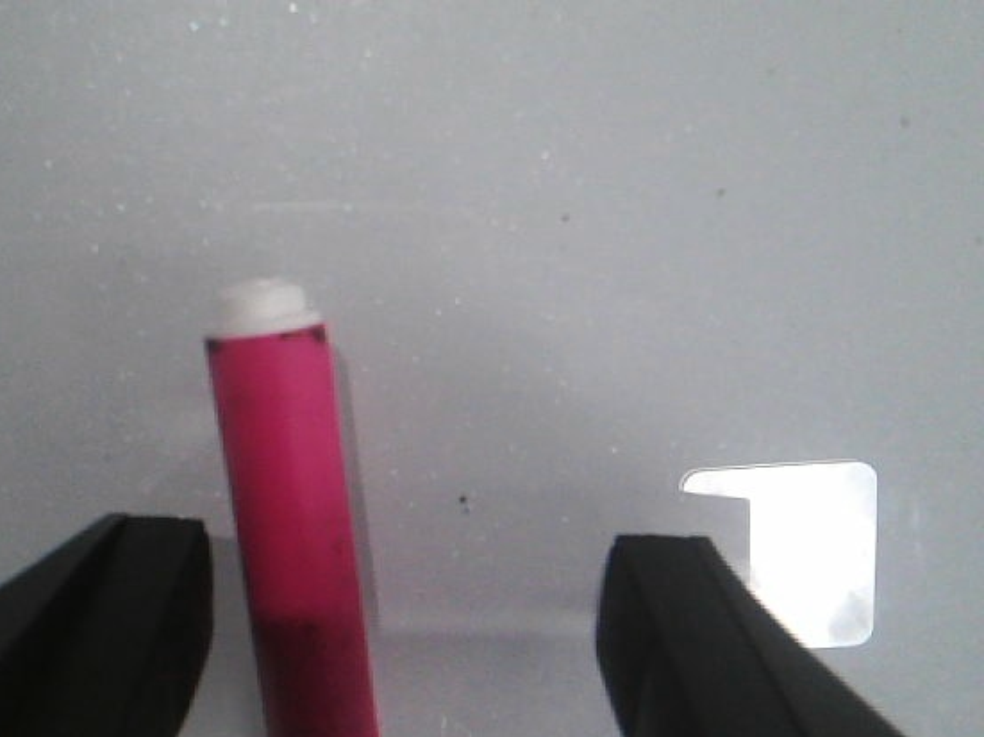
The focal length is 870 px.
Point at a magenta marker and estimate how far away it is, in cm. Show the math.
Location: (272, 356)
Endpoints: (247, 578), (355, 564)
Size in pixels = √((355 - 247)² + (578 - 564)²) = 109 px
True size ≈ 1.4 cm
Depth = focal length × true size / size in pixels = 870 × 1.4 / 109 = 11.2 cm
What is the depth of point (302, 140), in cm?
11.8
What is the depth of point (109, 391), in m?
0.12
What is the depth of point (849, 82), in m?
0.12
